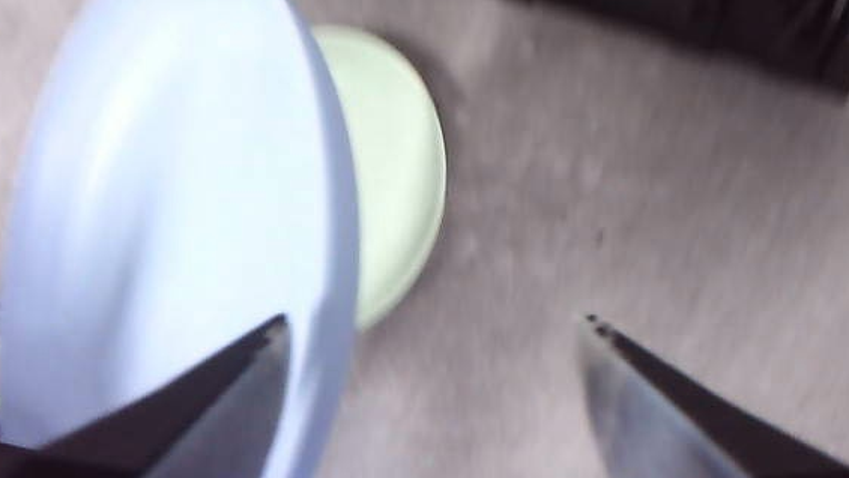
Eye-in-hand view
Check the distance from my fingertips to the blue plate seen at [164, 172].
16.3 cm.
